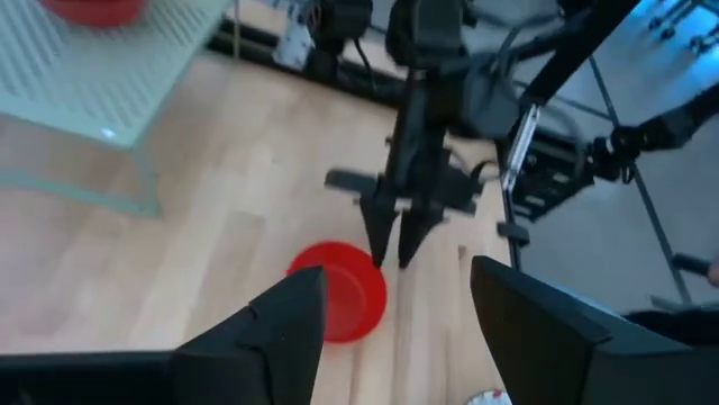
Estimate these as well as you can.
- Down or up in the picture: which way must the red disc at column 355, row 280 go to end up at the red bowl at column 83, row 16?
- Up
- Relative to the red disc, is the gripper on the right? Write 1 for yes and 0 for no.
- 1
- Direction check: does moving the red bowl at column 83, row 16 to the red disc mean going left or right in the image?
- Right
